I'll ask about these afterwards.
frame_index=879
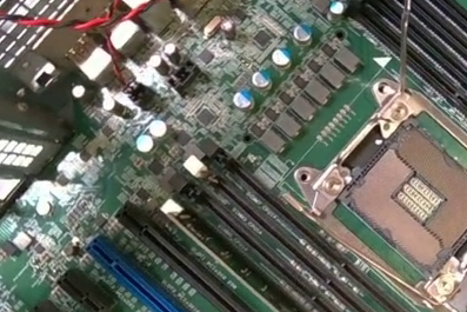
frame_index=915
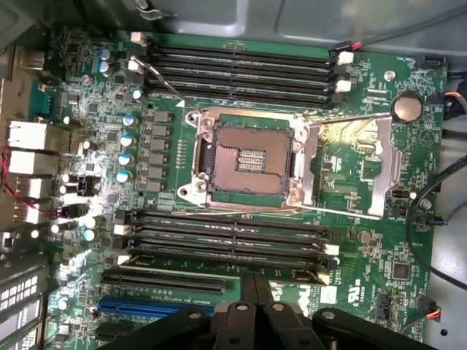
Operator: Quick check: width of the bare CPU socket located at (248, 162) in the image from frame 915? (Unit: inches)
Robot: 2.3 in
